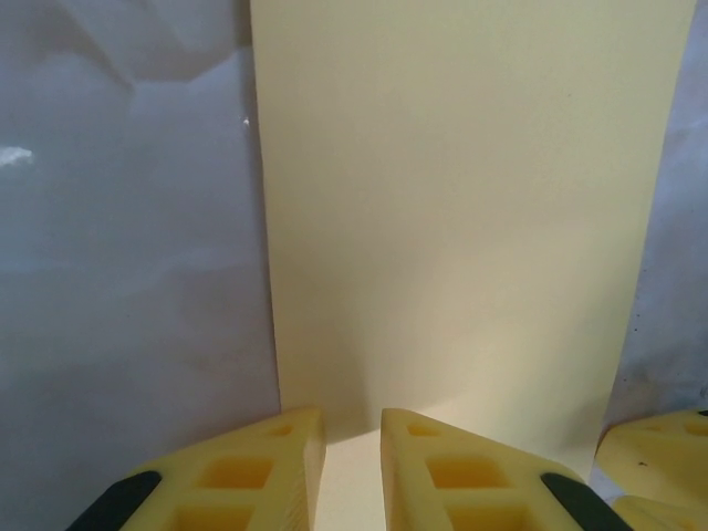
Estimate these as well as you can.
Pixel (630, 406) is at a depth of 14.6 cm.
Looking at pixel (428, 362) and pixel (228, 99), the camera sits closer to pixel (228, 99).
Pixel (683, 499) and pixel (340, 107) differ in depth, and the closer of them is pixel (340, 107).
